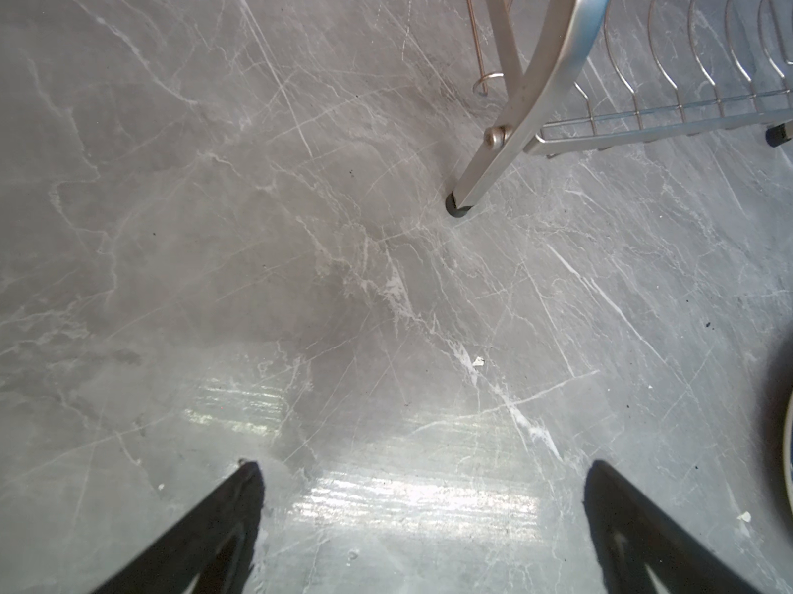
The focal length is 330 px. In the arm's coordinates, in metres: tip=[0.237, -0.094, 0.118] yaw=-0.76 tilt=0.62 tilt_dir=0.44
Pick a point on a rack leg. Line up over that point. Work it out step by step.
Rack leg: pixel (525, 120)
Going straight down, the gripper lands at: (377, 404)
Gap right in the image ≈ 0.042 m
Gap up in the image ≈ 0.113 m
Image right, in the arm's axes = (cos(yaw), sin(yaw)) = (cos(-0.76), sin(-0.76)) = (0.725, -0.689)
Image up, in the arm's axes = (-sin(yaw), cos(yaw)) = (0.689, 0.725)
Move = gap right * image right + gap up * image up = 0.042 * (0.725, -0.689) + 0.113 * (0.689, 0.725) = (0.108, 0.053) m
New position = tip + move = (0.237, -0.094) + (0.108, 0.053) = (0.345, -0.041) m
Distance to move = sqrt(0.108^2 + 0.053^2) = 0.120 m
Lined up before the move (within 0.02 m)? 0.120 >= 0.02, so no
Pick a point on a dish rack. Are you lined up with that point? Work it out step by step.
Dish rack: pixel (740, 75)
Going straight down, the gripper lands at: (377, 404)
Gap right in the image ≈ 0.317 m
Gap up in the image ≈ 0.249 m
Image right, in the arm's axes = (cos(yaw), sin(yaw)) = (cos(-0.76), sin(-0.76)) = (0.725, -0.689)
Image up, in the arm's axes = (-sin(yaw), cos(yaw)) = (0.689, 0.725)
Move = gap right * image right + gap up * image up = 0.317 * (0.725, -0.689) + 0.249 * (0.689, 0.725) = (0.401, -0.038) m
New position = tip + move = (0.237, -0.094) + (0.401, -0.038) = (0.638, -0.132) m
Distance to move = sqrt(0.401^2 + (-0.038)^2) = 0.403 m
Lined up (within 0.02 m)? 0.403 >= 0.02, so no
